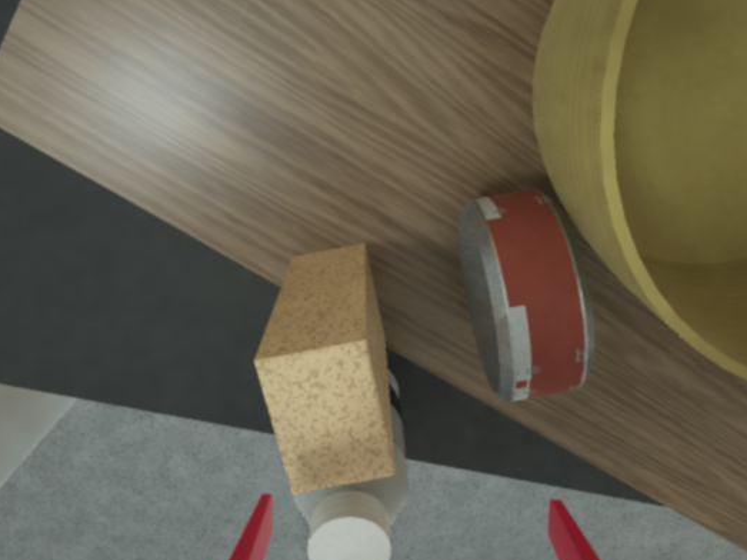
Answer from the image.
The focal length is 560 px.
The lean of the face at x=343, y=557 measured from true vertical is 90°.
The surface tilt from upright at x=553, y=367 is 72°.
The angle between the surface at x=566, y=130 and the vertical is 3°.
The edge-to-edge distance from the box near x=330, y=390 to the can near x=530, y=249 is 0.043m.
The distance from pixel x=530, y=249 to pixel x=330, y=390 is 0.085m.
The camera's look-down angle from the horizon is 69°.
